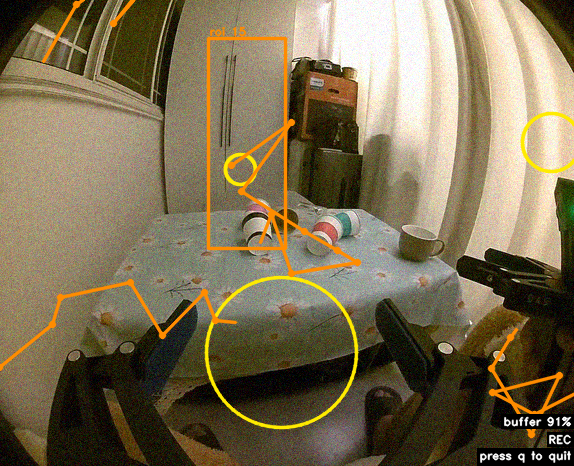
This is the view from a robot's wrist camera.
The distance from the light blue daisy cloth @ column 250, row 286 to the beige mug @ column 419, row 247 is 394 millimeters.
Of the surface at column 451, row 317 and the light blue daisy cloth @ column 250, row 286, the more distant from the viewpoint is the surface at column 451, row 317.
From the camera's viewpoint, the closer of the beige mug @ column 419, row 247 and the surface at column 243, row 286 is the surface at column 243, row 286.
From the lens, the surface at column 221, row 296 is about 349 millimeters away.
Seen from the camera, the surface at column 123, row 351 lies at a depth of 59 millimeters.
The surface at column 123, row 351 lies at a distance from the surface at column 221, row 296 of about 298 millimeters.
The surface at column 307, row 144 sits 1517 millimeters from the camera.
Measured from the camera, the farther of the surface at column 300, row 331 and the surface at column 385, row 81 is the surface at column 385, row 81.
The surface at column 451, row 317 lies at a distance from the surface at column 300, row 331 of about 428 millimeters.
